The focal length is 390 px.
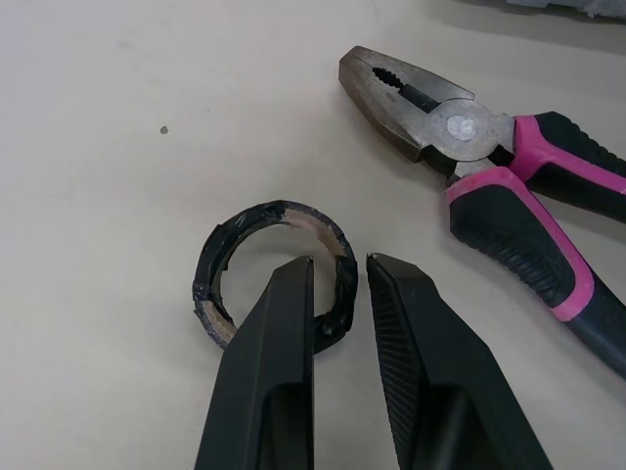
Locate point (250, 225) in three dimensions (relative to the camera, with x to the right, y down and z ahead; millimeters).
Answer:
(-16, -3, 105)

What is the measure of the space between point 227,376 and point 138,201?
0.280 feet

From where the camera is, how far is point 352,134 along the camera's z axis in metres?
0.13

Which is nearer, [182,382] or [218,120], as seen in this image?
[182,382]

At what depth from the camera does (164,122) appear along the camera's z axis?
0.14 meters

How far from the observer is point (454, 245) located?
0.373 ft

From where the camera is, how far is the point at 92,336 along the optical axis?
0.372ft

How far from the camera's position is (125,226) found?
0.12 meters

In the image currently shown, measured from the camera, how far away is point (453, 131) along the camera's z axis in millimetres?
113

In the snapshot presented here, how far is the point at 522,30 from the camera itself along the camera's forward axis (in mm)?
136

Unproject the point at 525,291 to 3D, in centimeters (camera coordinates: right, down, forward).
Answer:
(6.1, 1.6, 10.8)

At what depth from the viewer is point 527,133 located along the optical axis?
0.11m

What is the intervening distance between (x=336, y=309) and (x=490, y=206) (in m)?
0.05

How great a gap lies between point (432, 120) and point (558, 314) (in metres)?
0.06

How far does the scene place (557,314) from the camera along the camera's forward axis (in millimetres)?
100

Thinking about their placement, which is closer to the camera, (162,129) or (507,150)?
(507,150)

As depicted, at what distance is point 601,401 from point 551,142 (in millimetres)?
69

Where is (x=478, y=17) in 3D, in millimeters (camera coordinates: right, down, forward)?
(62, -81, 140)

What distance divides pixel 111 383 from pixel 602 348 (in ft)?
0.43

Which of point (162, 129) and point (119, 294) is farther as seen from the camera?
point (162, 129)

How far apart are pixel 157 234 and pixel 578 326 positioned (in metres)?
0.12
